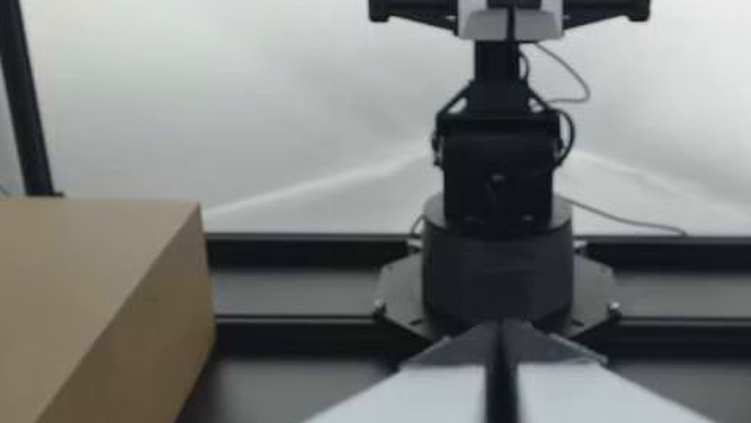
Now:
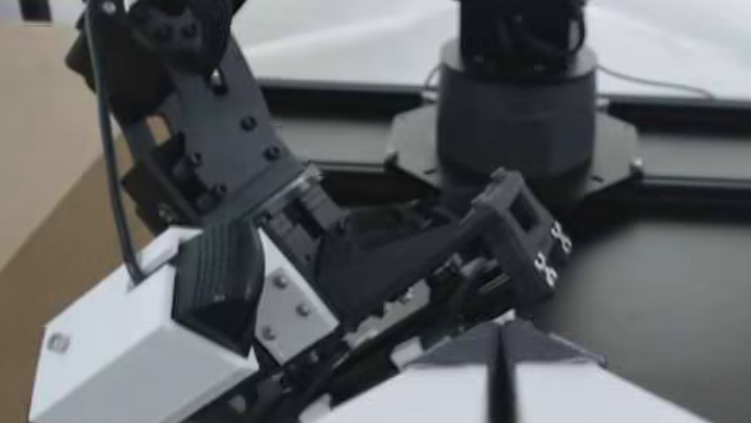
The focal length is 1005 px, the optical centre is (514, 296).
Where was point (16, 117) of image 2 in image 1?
[21, 297]
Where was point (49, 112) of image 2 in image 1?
[53, 291]
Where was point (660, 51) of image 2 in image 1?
[633, 189]
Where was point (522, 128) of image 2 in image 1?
[504, 278]
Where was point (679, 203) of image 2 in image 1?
[658, 343]
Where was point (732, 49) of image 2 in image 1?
[702, 186]
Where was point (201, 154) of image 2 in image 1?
moved
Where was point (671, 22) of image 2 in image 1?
[642, 163]
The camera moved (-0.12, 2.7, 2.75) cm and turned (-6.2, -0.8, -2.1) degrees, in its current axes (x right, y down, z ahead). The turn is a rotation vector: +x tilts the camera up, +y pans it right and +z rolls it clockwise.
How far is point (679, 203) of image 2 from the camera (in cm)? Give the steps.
Match in image 1: (658, 343)
Lens distortion: small
Without the rotation = (658, 343) rotated by (6.2, 0.8, 2.1) degrees = (673, 240)
Disparity in y = 240 - 203 = 37 px
Pixels from centre = 240 - 296 = -56 px
Depth = (focal length * move down - pixels from centre * move ahead) / disparity = (1005 * 2.7 - (-56) * 2.75) / 37 = (2713.5 - (-154)) / 37 = 2867.5 / 37 = 77.5 cm
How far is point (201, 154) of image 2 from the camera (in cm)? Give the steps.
Match in image 1: it moved, so can't triangulate
Depth ~ 34.1 cm
